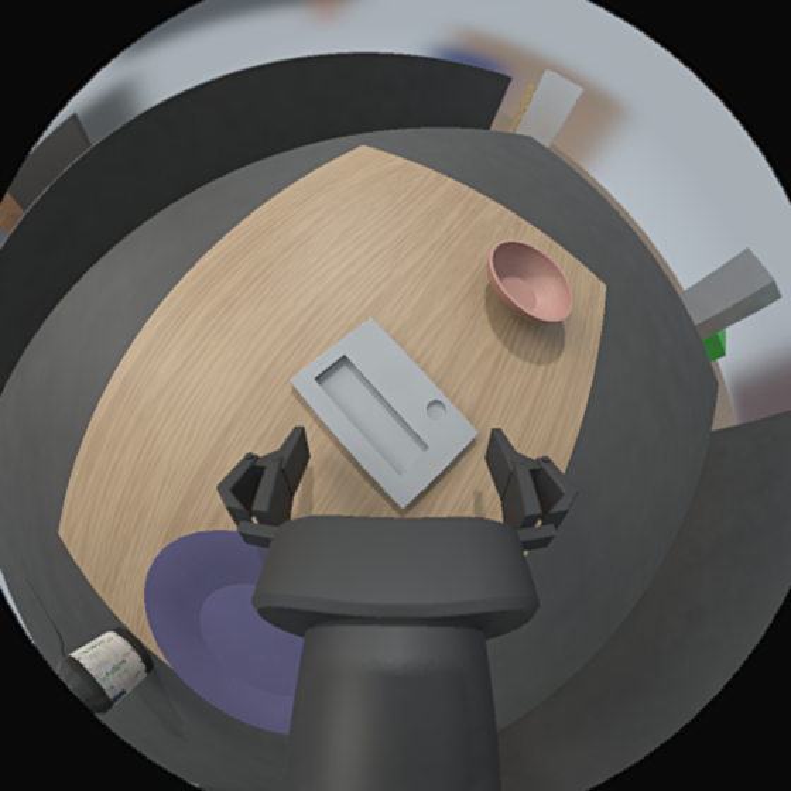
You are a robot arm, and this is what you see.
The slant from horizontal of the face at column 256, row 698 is 21°.
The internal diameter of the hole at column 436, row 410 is 14mm.
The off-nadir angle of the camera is 16°.
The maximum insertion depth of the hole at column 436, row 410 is 4mm.
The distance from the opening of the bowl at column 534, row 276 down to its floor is 28mm.
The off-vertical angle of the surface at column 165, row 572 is 67°.
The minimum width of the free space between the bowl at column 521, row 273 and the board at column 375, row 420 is 90mm.
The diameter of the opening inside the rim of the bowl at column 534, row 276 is 84mm.
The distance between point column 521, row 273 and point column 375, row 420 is 202mm.
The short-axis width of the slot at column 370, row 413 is 27mm.
